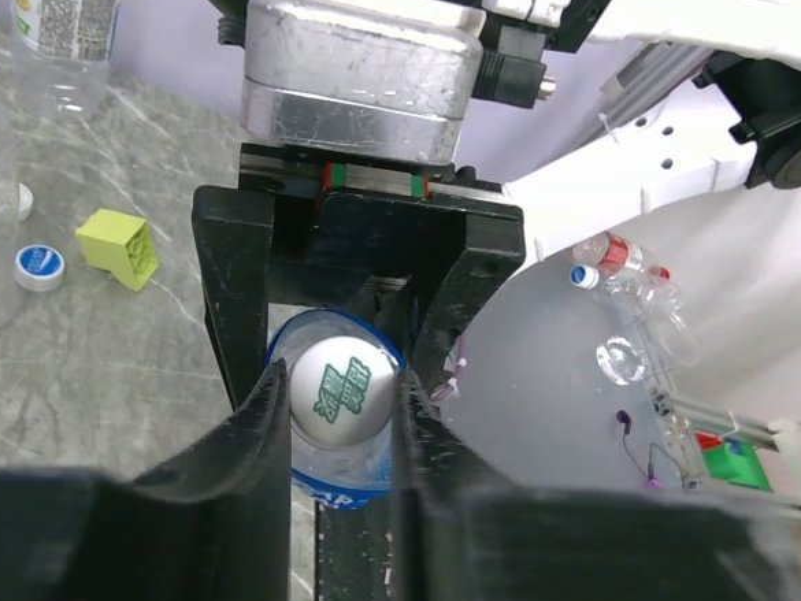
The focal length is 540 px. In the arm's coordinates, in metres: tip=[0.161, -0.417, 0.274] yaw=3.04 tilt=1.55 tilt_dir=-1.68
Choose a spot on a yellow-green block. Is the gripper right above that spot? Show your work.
Yellow-green block: pixel (117, 244)
Going straight down, the gripper lands at: (159, 570)
Gap right in the image ≈ -0.089 m
Gap up in the image ≈ 0.194 m
Image right, in the arm's axes = (cos(yaw), sin(yaw)) = (cos(3.04), sin(3.04)) = (-0.995, 0.101)
Image up, in the arm's axes = (-sin(yaw), cos(yaw)) = (-0.101, -0.995)
Move = gap right · image right + gap up · image up = -0.089 · (-0.995, 0.101) + 0.194 · (-0.101, -0.995) = (0.069, -0.202) m
Goal = tip + move = (0.161, -0.417) + (0.069, -0.202) = (0.230, -0.619) m
Length of the move = √(0.069² + (-0.202)²) = 0.213 m
Lined up (within 0.02 m)? 0.213 ≥ 0.02, so no
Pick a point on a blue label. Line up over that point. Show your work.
Blue label: pixel (40, 259)
Going straight down, the gripper lands at: (159, 570)
Gap right in the image ≈ -0.133 m
Gap up in the image ≈ 0.181 m
Image right, in the arm's axes = (cos(yaw), sin(yaw)) = (cos(3.04), sin(3.04)) = (-0.995, 0.101)
Image up, in the arm's axes = (-sin(yaw), cos(yaw)) = (-0.101, -0.995)
Move = gap right · image right + gap up · image up = -0.133 · (-0.995, 0.101) + 0.181 · (-0.101, -0.995) = (0.114, -0.194) m
Goal = tip + move = (0.161, -0.417) + (0.114, -0.194) = (0.275, -0.611) m
Length of the move = √(0.114² + (-0.194)²) = 0.225 m
Lined up to begin with (within 0.02 m)? 0.225 ≥ 0.02, so no
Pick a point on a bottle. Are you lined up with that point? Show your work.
Bottle: pixel (62, 25)
Going straight down, the gripper lands at: (159, 570)
Gap right in the image ≈ -0.174 m
Gap up in the image ≈ 0.321 m
Image right, in the arm's axes = (cos(yaw), sin(yaw)) = (cos(3.04), sin(3.04)) = (-0.995, 0.101)
Image up, in the arm's axes = (-sin(yaw), cos(yaw)) = (-0.101, -0.995)
Move = gap right · image right + gap up · image up = -0.174 · (-0.995, 0.101) + 0.321 · (-0.101, -0.995) = (0.141, -0.337) m
Goal = tip + move = (0.161, -0.417) + (0.141, -0.337) = (0.302, -0.754) m
Length of the move = √(0.141² + (-0.337)²) = 0.365 m
Lined up (within 0.02 m)? 0.365 ≥ 0.02, so no
